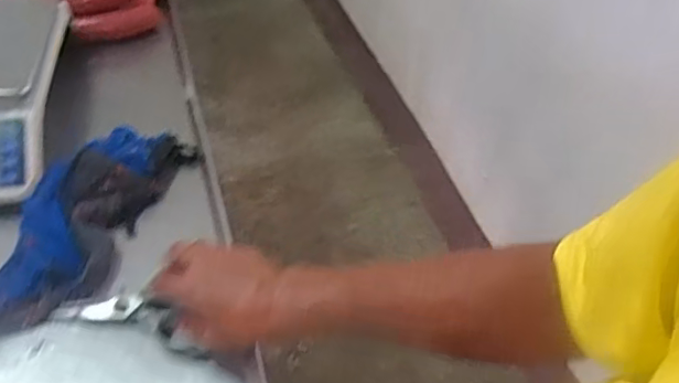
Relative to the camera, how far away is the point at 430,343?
45.8 centimetres

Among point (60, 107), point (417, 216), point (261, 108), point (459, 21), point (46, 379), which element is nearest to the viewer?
point (46, 379)

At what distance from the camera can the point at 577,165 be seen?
1375 millimetres

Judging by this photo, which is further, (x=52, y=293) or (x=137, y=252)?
(x=137, y=252)

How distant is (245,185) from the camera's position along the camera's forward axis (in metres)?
1.729

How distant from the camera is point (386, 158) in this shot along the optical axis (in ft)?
6.016

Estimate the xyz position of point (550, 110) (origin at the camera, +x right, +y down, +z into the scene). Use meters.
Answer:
(0.462, -0.178, 1.359)

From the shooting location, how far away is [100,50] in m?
0.899

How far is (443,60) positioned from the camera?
1464 millimetres

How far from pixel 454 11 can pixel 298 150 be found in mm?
649

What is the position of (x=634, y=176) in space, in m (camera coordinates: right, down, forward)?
(0.601, -0.033, 1.275)

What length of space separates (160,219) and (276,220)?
3.244 feet

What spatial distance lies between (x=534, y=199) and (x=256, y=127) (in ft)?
3.002

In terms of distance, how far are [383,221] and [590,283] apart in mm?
1324

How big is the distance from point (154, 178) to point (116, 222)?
0.068 metres

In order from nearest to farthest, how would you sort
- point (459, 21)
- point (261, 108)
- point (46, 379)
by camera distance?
point (46, 379) < point (459, 21) < point (261, 108)

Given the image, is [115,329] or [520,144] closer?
[115,329]

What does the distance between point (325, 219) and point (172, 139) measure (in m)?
0.991

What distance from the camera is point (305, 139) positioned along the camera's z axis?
180.6 centimetres

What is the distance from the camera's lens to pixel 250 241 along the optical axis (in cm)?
163.1

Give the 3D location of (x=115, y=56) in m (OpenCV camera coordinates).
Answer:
(-0.340, -0.204, 0.910)

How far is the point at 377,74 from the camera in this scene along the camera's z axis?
1947 millimetres
